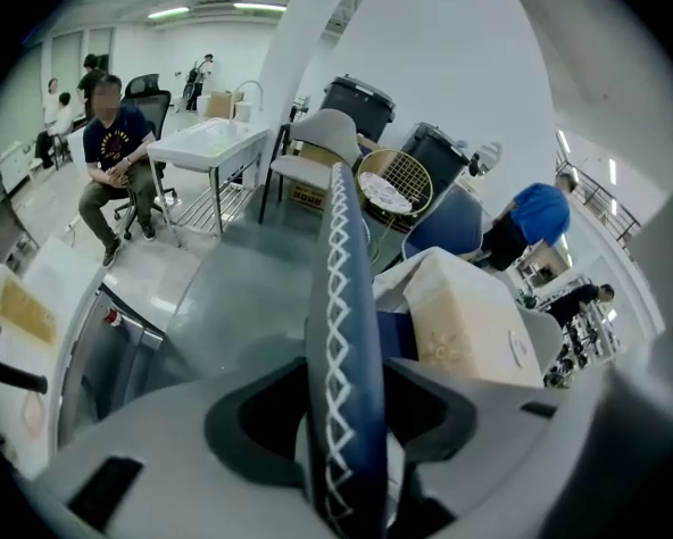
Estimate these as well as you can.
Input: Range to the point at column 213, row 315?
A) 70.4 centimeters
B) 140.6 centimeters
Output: A)
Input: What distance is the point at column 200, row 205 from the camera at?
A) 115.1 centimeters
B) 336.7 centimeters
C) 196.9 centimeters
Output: A)
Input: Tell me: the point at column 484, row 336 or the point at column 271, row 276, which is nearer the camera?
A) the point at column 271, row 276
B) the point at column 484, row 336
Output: B)
